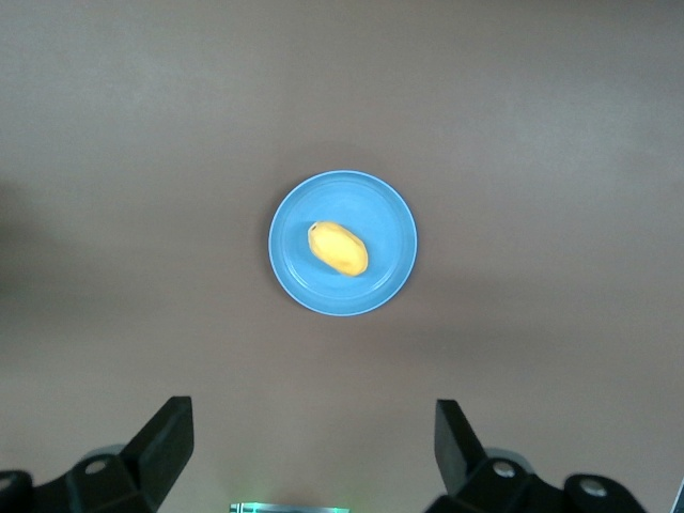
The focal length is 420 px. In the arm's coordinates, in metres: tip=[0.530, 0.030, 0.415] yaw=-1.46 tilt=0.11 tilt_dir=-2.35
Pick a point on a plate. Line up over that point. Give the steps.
Plate: pixel (350, 198)
Where the gripper would land: (313, 248)
Gap right in the picture ≈ 0.050 m
Gap up in the picture ≈ 0.060 m
Picture right, in the arm's axes = (cos(yaw), sin(yaw)) = (cos(-1.46), sin(-1.46)) = (0.111, -0.994)
Picture up, in the arm's axes = (-sin(yaw), cos(yaw)) = (0.994, 0.111)
Move = gap right × picture right + gap up × picture up = 0.050 × (0.111, -0.994) + 0.060 × (0.994, 0.111) = (0.065, -0.043) m
New position = tip + move = (0.530, 0.030) + (0.065, -0.043) = (0.595, -0.013) m
Distance to move = √(0.065² + (-0.043)²) = 0.078 m
Already lined up (within 0.02 m)? 0.078 ≥ 0.02, so no
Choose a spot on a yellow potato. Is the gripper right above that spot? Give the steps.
Yellow potato: pixel (333, 243)
Where the gripper would land: (313, 248)
Gap right in the picture ≈ 0.025 m
Gap up in the picture ≈ 0.007 m
Picture right, in the arm's axes = (cos(yaw), sin(yaw)) = (cos(-1.46), sin(-1.46)) = (0.111, -0.994)
Picture up, in the arm's axes = (-sin(yaw), cos(yaw)) = (0.994, 0.111)
Move = gap right × picture right + gap up × picture up = 0.025 × (0.111, -0.994) + 0.007 × (0.994, 0.111) = (0.010, -0.024) m
New position = tip + move = (0.530, 0.030) + (0.010, -0.024) = (0.540, 0.006) m
Distance to move = √(0.010² + (-0.024)²) = 0.026 m
Lined up (within 0.02 m)? 0.026 ≥ 0.02, so no
